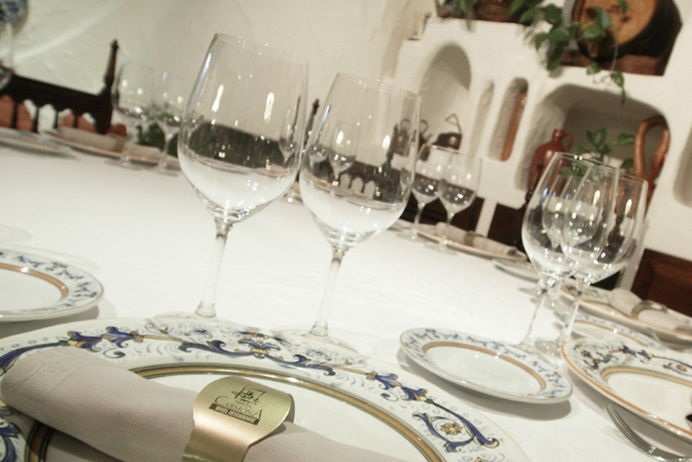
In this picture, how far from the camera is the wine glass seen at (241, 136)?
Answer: 520 mm.
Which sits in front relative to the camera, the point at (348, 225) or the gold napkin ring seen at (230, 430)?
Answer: The gold napkin ring seen at (230, 430).
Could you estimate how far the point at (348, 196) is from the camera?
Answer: 551 mm.
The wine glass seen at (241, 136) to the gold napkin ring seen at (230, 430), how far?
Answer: 265 mm.
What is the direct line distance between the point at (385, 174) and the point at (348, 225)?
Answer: 49 mm.
